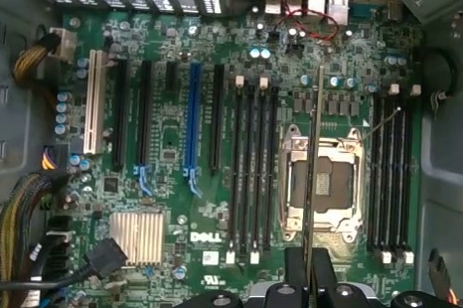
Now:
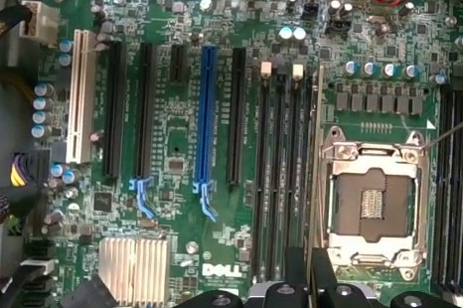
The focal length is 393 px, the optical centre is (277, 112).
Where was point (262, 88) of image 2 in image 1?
[237, 96]
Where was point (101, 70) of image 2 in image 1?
[110, 81]
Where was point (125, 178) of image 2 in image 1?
[129, 166]
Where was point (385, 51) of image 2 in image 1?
[331, 67]
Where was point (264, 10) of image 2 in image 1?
[238, 35]
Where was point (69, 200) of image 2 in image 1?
[83, 183]
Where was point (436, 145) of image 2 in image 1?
[370, 139]
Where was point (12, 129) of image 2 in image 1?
[40, 128]
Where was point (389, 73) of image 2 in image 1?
[334, 83]
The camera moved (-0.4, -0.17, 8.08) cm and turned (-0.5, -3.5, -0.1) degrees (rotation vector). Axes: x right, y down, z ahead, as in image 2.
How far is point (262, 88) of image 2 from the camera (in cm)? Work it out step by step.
In image 1: (237, 96)
Lens distortion: small
With the camera's turn undone = (237, 96) rotated by (0.5, 3.5, 0.1) degrees = (261, 93)
Shift in y = 93 - 88 = 5 px, too small to triangulate
Depth: about 26.6 cm
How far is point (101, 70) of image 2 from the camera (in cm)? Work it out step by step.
In image 1: (110, 81)
Lens distortion: small
With the camera's turn undone = (110, 81) rotated by (0.5, 3.5, 0.1) degrees = (138, 78)
Shift in x = 138 - 101 = 37 px
Pixels from centre = 138 - 277 = -139 px
Depth = (focal length * move right - pixels from centre * move ahead) / shift = (393 * (-0.4) - (-139) * 8.08) / 37 = (-157.2 - (-1123.12)) / 37 = 965.92 / 37 = 26.1 cm
